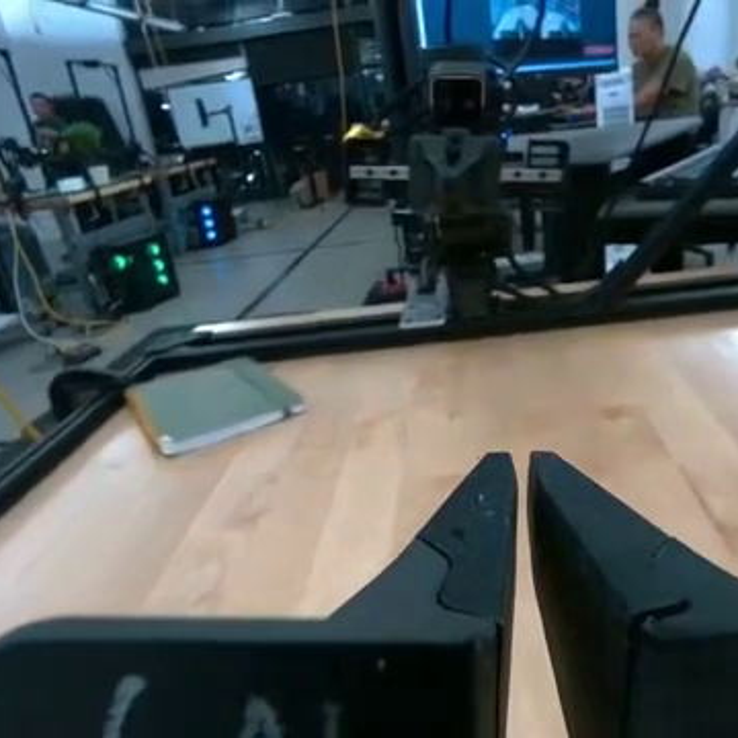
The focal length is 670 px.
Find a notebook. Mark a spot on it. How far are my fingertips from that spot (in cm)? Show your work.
Where the fingertips would meet: pixel (514, 491), depth: about 11.0 cm
Notebook: pixel (203, 406), depth: about 62.1 cm
Ahead = object depth - fingertip depth = 62.1 - 11.0 = 51.1 cm
Right of the fingertips: about -24.3 cm
Down from the fingertips: about 1.1 cm
Distance = sqrt(ahead^2 + right^2 + down^2) = sqrt(51.1^2 + (-24.3)^2 + 1.1^2) = 56.6 cm
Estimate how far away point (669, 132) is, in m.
1.226
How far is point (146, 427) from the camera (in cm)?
59.2
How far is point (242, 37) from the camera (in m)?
5.238
